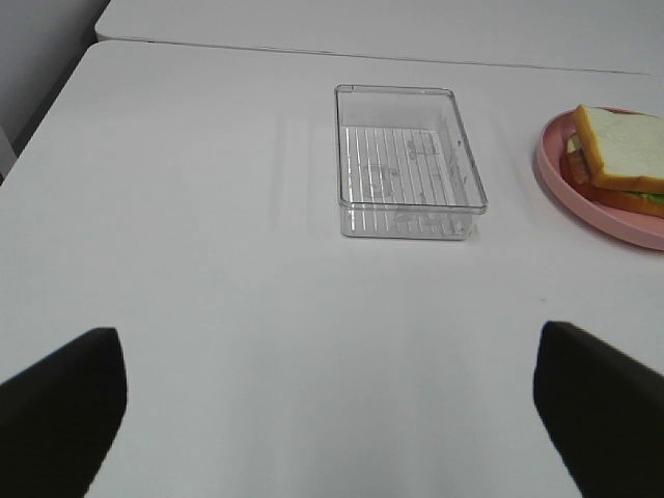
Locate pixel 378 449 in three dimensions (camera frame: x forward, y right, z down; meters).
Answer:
(0.347, 0.032, 0.151)

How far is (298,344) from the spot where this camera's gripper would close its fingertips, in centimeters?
28.4

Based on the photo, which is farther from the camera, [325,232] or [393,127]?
[393,127]

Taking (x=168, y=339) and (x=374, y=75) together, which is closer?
(x=168, y=339)

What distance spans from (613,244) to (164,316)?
0.419 m

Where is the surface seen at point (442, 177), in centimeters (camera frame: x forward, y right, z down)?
(54.7, 12.0, -5.1)

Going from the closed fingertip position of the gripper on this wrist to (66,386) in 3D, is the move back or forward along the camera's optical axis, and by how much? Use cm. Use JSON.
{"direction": "back", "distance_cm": 2.5}

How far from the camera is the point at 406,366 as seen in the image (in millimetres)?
392

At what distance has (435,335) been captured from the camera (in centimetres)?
41.4

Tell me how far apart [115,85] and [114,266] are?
0.908ft

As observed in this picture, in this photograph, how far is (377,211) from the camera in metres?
0.459

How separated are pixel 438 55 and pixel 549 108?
0.551 ft

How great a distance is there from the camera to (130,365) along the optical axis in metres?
0.376

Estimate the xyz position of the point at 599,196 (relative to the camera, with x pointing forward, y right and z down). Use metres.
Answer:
(0.520, 0.271, -0.029)

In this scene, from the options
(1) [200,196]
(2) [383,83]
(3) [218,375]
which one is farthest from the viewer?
(2) [383,83]

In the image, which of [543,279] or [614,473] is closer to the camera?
[614,473]

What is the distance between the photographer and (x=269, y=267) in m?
0.448

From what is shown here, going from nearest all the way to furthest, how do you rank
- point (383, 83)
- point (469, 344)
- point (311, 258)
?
point (469, 344), point (311, 258), point (383, 83)

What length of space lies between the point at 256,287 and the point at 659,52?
2.359ft

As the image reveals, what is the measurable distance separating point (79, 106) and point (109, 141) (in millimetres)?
76

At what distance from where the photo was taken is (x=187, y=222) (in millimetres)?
475

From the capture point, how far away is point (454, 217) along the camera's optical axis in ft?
1.526

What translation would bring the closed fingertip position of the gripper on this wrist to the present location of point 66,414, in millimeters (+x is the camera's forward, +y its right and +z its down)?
(-25, -49, 3)

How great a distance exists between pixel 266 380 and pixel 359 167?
259 mm

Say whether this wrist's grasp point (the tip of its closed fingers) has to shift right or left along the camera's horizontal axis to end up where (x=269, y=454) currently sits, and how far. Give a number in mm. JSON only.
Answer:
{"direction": "left", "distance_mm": 40}

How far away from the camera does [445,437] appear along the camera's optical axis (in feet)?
1.170

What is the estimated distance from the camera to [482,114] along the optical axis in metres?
0.630
